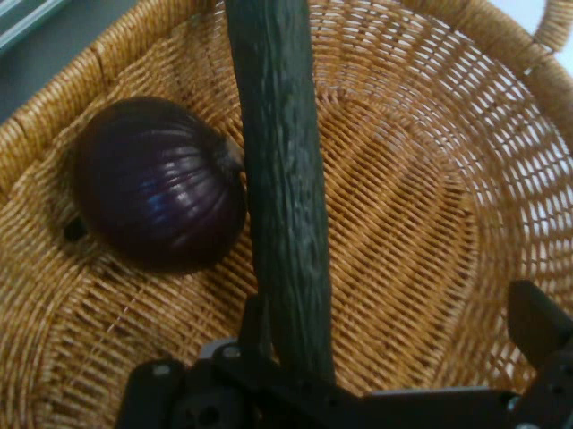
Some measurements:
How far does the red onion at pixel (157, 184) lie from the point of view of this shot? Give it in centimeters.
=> 21.9 cm or so.
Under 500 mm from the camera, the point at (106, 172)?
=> yes
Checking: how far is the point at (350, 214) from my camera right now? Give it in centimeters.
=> The point at (350, 214) sits about 31.1 cm away.
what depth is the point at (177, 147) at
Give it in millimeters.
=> It's roughly 226 mm from the lens.
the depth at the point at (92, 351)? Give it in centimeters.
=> The depth is 25.5 cm.
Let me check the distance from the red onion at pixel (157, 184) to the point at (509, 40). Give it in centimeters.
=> Best guess: 21.4 cm.
